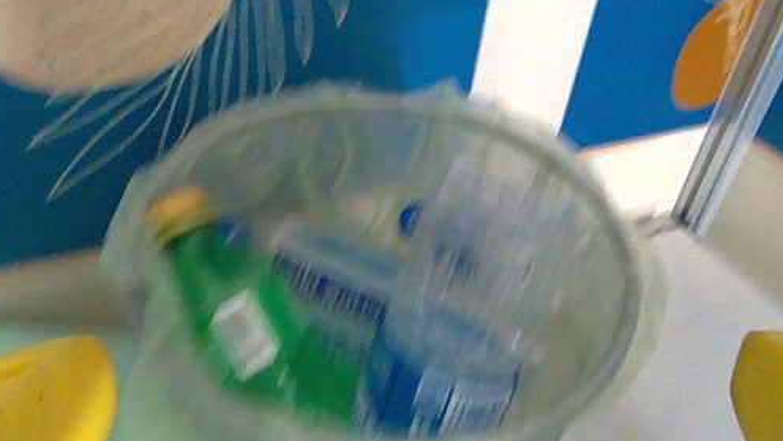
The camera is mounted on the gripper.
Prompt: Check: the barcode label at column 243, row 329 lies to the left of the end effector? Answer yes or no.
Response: yes

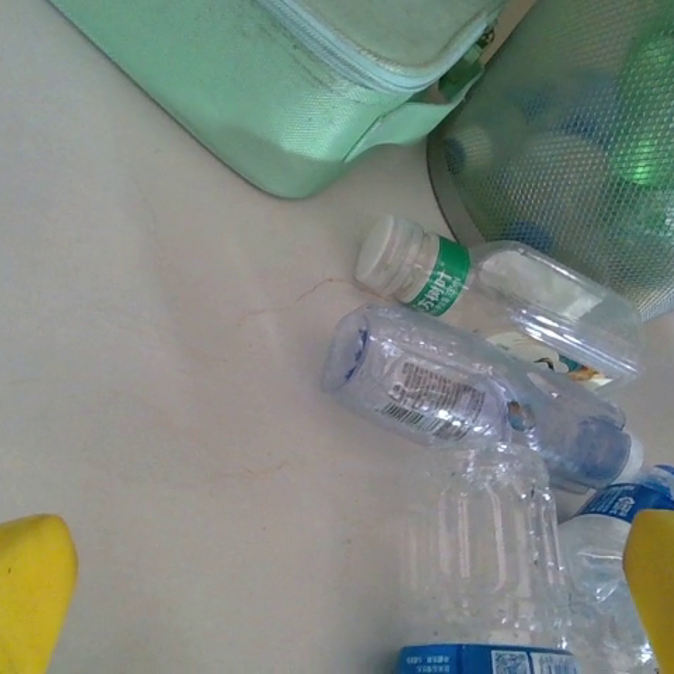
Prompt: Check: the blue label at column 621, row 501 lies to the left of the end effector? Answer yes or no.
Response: no

